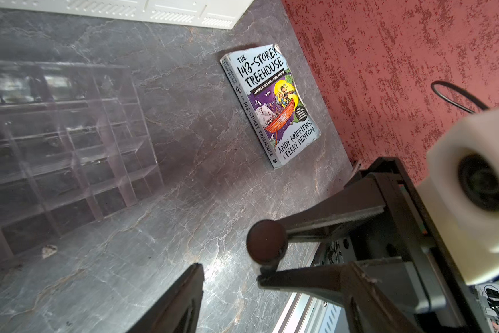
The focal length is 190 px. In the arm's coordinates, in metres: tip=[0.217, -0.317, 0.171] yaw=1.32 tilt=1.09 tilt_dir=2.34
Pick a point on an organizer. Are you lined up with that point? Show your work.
Organizer: at (79, 167)
Spot straight below the gripper: (163, 260)
Offset right in the picture ≈ -0.085 m
Offset up in the picture ≈ 0.073 m
Picture right, in the arm's axes = (cos(yaw), sin(yaw)) = (cos(1.32), sin(1.32)) = (0.248, 0.969)
Picture up, in the arm's axes = (-sin(yaw), cos(yaw)) = (-0.969, 0.248)
Move = offset right * picture right + offset up * picture up = -0.085 * (0.248, 0.969) + 0.073 * (-0.969, 0.248) = (-0.092, -0.064) m
New position = tip + move = (0.217, -0.317) + (-0.092, -0.064) = (0.125, -0.381) m
Length of the move = sqrt((-0.092)^2 + (-0.064)^2) = 0.112 m
Lined up (within 0.02 m)? 0.112 >= 0.02, so no
